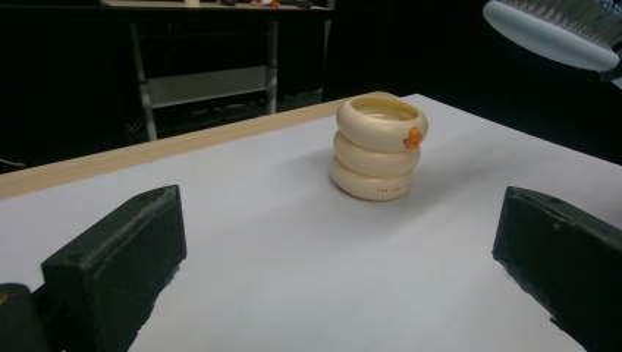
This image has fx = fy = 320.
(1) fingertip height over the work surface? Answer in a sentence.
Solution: The tips are 15.4 cm up.
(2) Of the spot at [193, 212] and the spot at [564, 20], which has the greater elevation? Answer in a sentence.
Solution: It's the spot at [564, 20].
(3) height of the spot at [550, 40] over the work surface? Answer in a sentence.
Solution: It's 20.0 cm up.
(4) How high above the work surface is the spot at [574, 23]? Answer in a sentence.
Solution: It's 21.0 cm up.
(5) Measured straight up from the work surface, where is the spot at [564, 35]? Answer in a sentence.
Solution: Its height is 20.3 cm.
